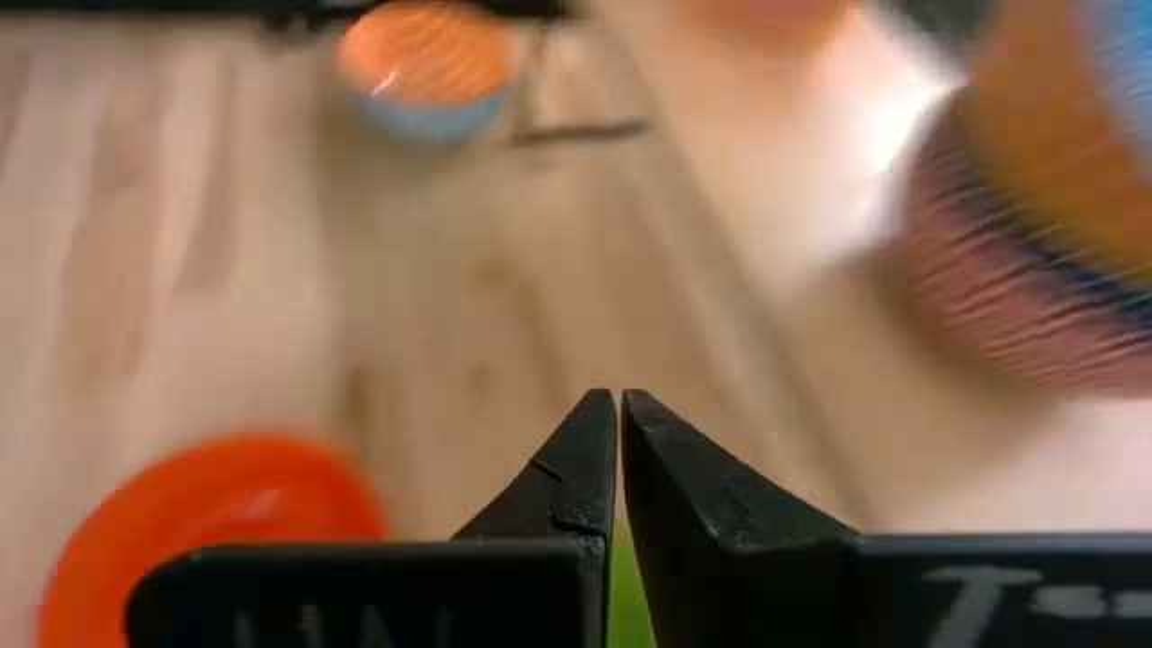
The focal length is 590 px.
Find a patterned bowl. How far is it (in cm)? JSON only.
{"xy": [425, 63], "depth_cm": 45.3}
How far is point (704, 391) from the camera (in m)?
0.349
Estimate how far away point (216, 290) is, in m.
0.336
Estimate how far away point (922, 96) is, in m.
0.298
